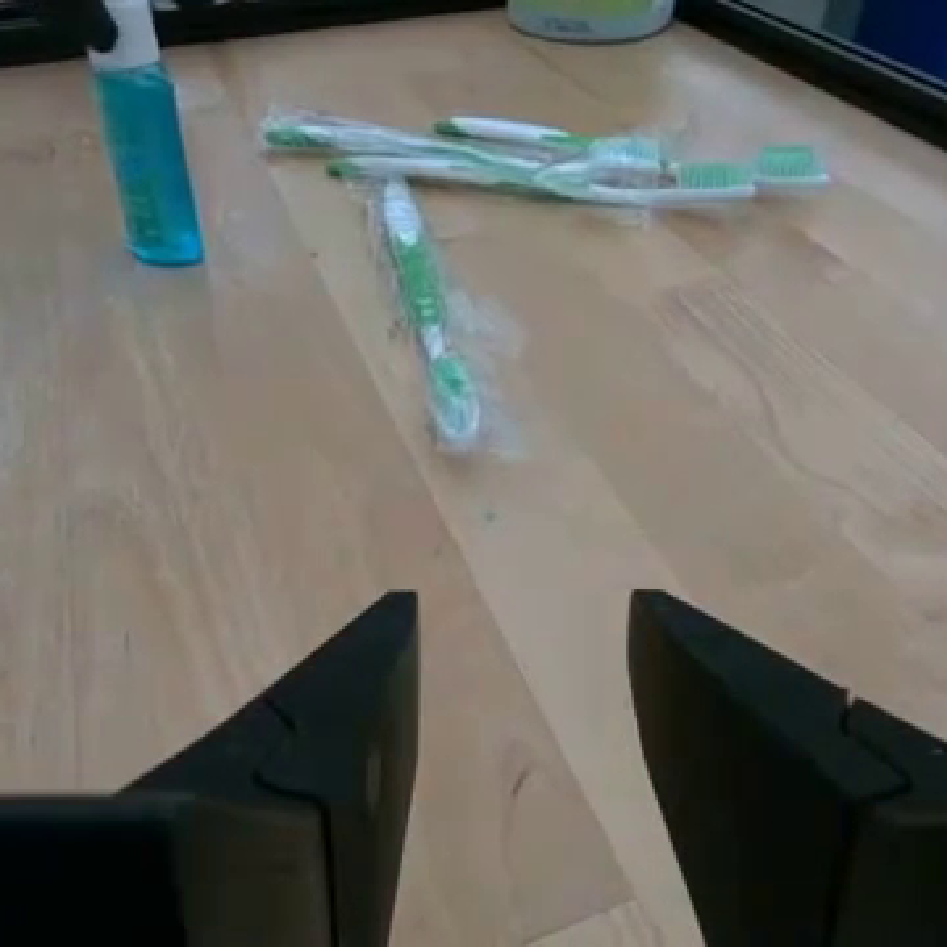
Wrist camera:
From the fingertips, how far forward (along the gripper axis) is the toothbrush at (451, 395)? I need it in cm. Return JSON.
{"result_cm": 15.1}
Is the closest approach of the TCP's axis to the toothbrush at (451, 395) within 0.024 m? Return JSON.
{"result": true}
